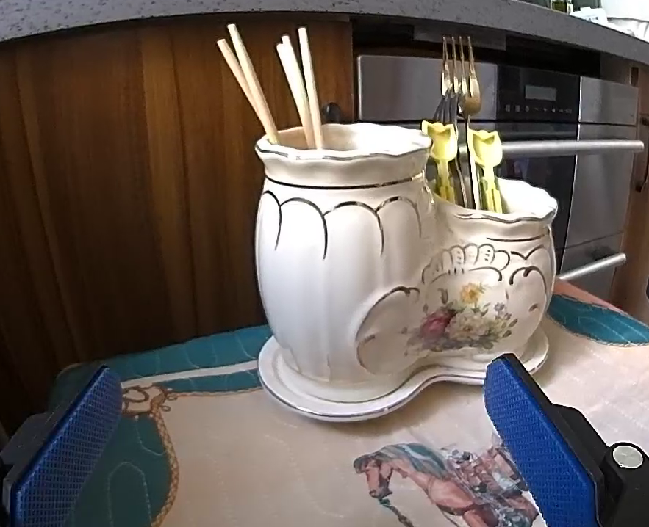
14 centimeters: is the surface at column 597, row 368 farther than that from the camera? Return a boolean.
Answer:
true
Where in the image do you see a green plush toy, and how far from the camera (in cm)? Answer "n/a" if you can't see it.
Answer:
n/a
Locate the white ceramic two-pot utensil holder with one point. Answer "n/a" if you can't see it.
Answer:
column 378, row 267
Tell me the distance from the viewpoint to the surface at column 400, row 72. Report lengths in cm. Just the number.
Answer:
46.5
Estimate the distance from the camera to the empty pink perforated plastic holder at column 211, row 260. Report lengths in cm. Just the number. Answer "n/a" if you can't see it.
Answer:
n/a
